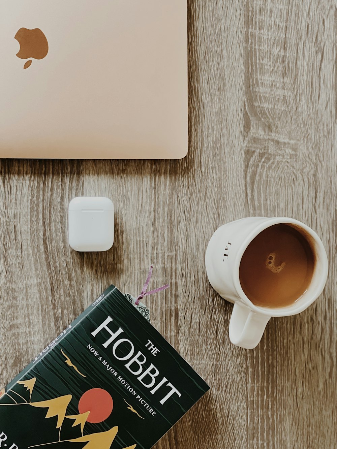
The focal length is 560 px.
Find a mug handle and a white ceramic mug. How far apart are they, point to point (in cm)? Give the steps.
Mug handle: at (246, 326), depth ≈ 51.1 cm
White ceramic mug: at (230, 277), depth ≈ 50.3 cm
Offset in the image plane ≈ 4.9 cm
Depth offset = 51.1 - 50.3 = 0.8 cm
Distance = √(offset in the image plane² + depth offset²) = √(4.9² + 0.8²) = 5.0 cm
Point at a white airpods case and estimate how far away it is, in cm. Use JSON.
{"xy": [91, 223], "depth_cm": 53.3}
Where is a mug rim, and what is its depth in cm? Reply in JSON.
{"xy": [286, 308], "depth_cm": 50.9}
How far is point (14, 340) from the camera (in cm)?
54.5
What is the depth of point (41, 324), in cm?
54.9
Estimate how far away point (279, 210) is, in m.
0.58
